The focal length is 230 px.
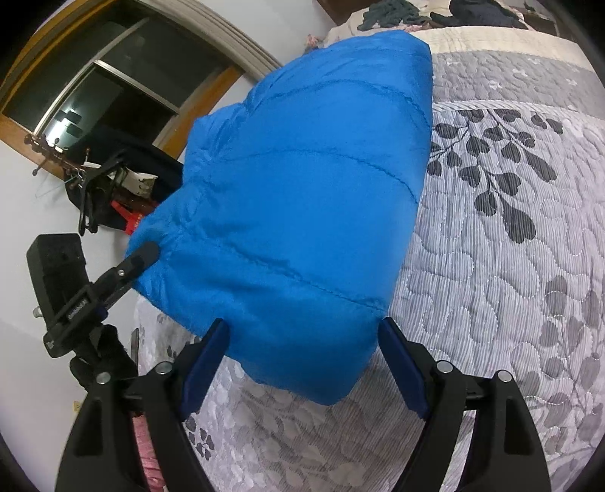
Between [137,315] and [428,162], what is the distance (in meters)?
0.725

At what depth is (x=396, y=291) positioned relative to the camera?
146 mm

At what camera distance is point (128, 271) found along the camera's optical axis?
15.0 centimetres

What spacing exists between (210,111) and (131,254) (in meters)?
1.717

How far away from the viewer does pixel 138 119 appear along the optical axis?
1.087 meters

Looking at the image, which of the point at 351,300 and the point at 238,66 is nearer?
the point at 351,300

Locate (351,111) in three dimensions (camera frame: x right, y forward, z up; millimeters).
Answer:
(32, 130, 97)

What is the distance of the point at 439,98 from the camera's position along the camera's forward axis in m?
0.171

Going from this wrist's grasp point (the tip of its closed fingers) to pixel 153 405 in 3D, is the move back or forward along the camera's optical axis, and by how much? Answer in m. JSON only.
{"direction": "back", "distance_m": 0.080}

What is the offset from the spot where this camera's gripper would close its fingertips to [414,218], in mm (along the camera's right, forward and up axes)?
(72, 9, 62)

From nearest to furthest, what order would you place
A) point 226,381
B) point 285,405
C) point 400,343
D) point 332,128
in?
point 400,343
point 332,128
point 285,405
point 226,381

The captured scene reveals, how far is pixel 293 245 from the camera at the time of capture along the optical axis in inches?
4.76

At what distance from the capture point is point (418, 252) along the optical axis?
5.75 inches

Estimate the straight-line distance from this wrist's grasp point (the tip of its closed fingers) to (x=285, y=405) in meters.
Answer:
0.093

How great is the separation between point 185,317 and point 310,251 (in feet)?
0.323

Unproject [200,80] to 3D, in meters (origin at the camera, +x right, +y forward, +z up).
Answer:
(-0.794, 1.268, 1.362)

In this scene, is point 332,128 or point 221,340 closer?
point 221,340

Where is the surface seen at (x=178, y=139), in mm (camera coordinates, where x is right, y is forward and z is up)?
(-863, 1283, 813)

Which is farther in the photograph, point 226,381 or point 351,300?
point 226,381

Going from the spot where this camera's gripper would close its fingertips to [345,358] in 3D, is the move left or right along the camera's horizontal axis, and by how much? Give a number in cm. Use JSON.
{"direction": "right", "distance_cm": 2.1}

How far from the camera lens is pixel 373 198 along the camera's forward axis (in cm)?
12.2

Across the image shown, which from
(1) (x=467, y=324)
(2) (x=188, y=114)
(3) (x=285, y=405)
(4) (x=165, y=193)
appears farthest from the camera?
(2) (x=188, y=114)

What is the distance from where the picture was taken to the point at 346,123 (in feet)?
0.425

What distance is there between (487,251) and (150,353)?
0.555m

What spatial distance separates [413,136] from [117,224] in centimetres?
131.8

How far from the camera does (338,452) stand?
11.9 centimetres

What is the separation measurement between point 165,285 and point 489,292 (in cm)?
22.1
